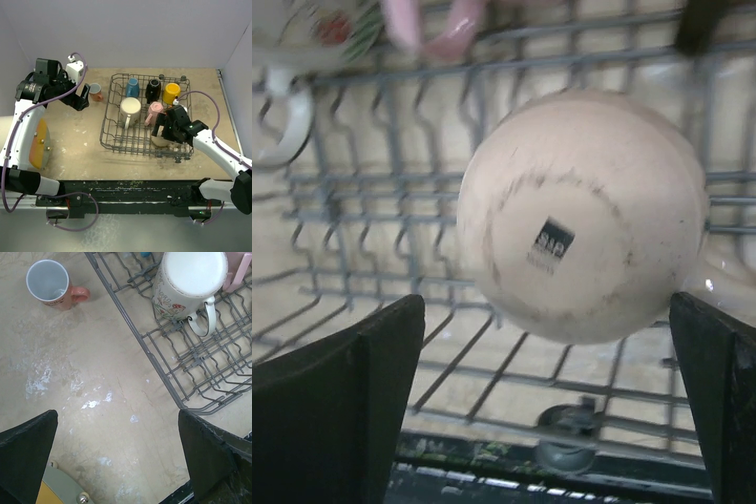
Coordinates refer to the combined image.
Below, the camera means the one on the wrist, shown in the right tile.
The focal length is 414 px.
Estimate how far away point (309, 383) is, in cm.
8.0
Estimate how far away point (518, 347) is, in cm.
28.4
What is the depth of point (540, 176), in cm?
12.8
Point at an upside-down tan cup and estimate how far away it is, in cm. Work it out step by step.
Location: (584, 215)
Opposite edges: (520, 108), (649, 325)
Apparent size = √((649 - 520)² + (325 - 108)²) = 252 px
Actual size ≈ 8.5 cm
Distance from the camera = focal length × actual size / apparent size = 414 × 8.5 / 252 = 14.0 cm
